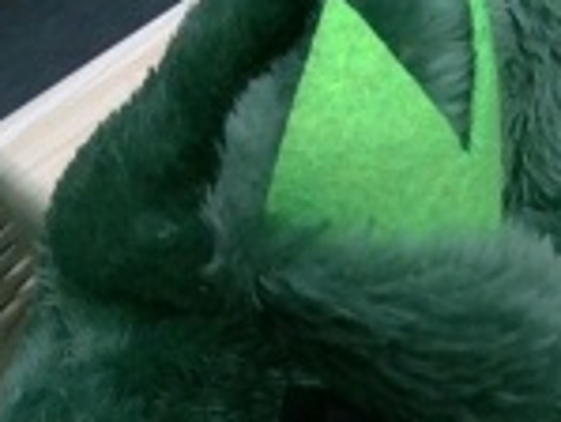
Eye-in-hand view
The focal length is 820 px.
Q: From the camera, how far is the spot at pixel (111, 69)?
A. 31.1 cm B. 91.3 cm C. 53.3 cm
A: C. 53.3 cm
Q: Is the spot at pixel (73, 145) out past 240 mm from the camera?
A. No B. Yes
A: B. Yes
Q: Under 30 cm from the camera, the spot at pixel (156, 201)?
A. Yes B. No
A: A. Yes
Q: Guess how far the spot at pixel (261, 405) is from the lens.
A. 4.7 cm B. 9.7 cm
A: B. 9.7 cm
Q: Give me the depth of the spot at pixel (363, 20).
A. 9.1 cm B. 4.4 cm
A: A. 9.1 cm
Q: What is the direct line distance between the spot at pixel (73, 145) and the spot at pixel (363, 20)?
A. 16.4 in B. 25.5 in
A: A. 16.4 in
